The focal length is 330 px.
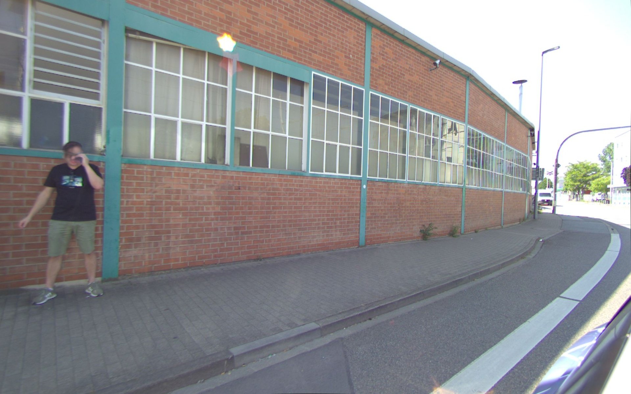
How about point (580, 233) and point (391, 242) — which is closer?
point (391, 242)

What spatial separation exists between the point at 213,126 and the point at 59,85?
6.83ft

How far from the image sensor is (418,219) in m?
8.99

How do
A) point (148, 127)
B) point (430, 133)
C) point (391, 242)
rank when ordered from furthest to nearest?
point (430, 133) > point (391, 242) > point (148, 127)

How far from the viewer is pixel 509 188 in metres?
14.7

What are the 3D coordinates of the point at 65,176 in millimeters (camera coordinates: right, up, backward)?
(-2738, 182, -3638)

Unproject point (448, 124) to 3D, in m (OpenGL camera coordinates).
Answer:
(4.68, 2.26, -11.12)

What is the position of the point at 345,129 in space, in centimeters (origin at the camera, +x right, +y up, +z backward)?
(85, 152, -810)

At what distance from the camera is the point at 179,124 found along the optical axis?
5006mm

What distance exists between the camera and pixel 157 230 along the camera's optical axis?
4.70 metres

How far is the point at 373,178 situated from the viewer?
302 inches

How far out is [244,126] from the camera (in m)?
5.84

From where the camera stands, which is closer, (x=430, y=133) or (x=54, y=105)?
(x=54, y=105)

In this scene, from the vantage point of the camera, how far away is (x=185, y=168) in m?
4.93

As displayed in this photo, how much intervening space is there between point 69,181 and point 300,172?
12.0 ft

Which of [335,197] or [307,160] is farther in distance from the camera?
[335,197]

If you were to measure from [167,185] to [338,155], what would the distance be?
430 centimetres

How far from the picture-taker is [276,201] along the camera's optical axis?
5.99m

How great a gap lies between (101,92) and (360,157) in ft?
16.8

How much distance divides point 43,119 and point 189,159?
6.24 ft

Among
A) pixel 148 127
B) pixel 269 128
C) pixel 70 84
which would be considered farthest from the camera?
pixel 269 128

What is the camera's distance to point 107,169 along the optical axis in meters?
4.27

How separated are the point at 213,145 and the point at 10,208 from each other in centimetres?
268
